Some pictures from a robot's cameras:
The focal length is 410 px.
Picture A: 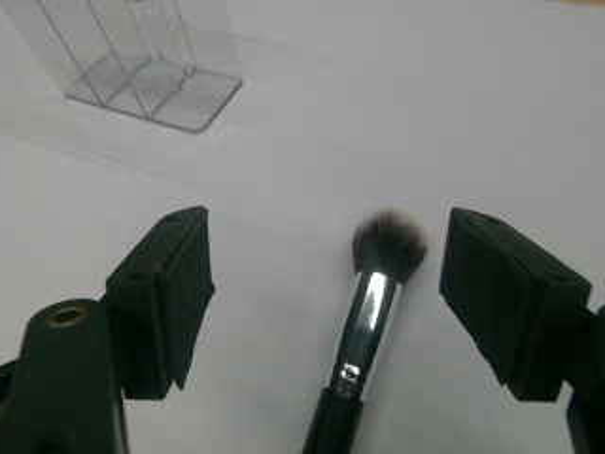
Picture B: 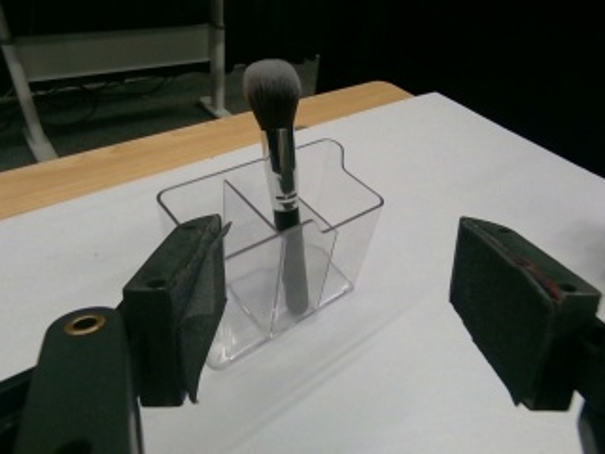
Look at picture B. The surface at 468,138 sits 53.1 cm from the camera.
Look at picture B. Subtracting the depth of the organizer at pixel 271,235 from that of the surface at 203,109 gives 169.2 cm.
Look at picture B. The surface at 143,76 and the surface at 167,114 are 32.9 cm apart.
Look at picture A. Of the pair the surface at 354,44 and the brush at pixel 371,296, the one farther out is the surface at 354,44.
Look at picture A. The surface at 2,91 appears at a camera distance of 30.4 cm.
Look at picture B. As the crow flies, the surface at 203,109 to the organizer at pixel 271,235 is 183.7 cm.
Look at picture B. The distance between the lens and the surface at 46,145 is 147.3 cm.
